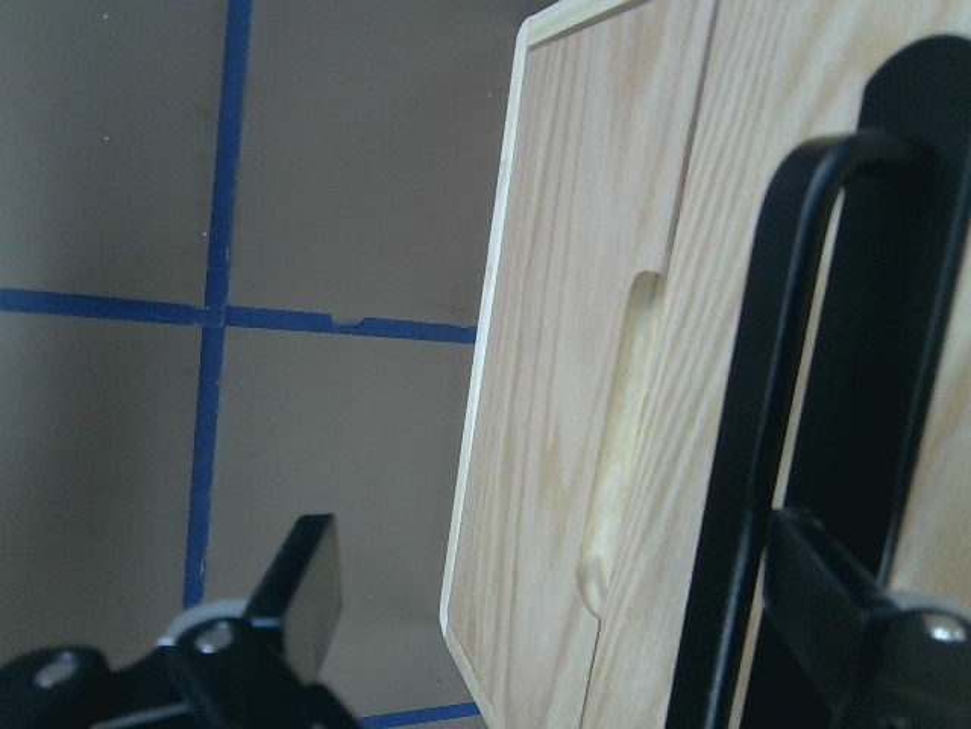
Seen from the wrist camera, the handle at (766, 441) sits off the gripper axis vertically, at 28 mm up.
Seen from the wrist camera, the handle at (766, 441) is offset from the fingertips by 40 mm right.
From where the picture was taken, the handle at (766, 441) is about 135 mm away.
